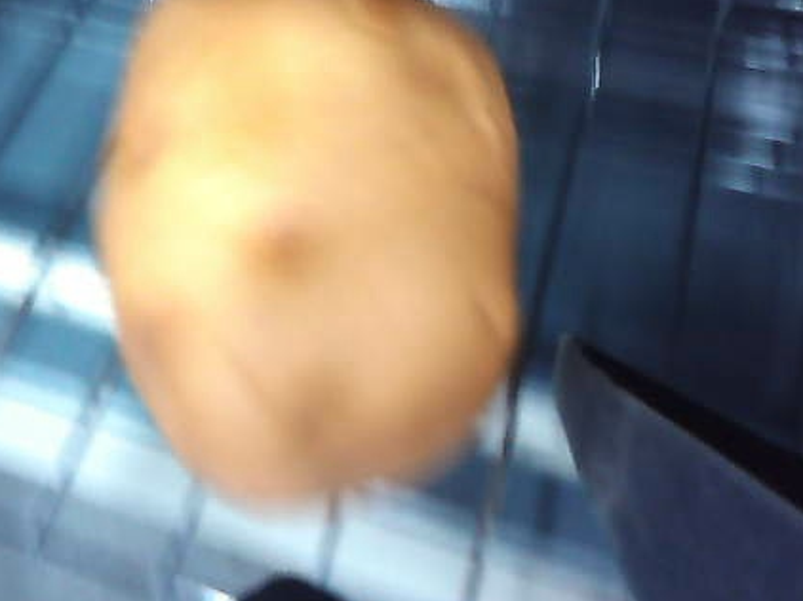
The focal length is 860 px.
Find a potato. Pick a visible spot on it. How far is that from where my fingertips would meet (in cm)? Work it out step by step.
Where the fingertips would meet: at (277, 356), depth: about 13.4 cm
Potato: at (307, 208), depth: about 10.9 cm
Forward = object depth - fingertip depth = 10.9 - 13.4 = -2.5 cm
Right of the fingertips: about 0.4 cm
Down from the fingertips: about -2.4 cm
Straight-line distance = sqrt(forward^2 + right^2 + down^2) = sqrt((-2.5)^2 + 0.4^2 + (-2.4)^2) = 3.5 cm
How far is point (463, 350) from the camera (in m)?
0.108
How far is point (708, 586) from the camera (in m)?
0.069
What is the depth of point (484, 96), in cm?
12.5
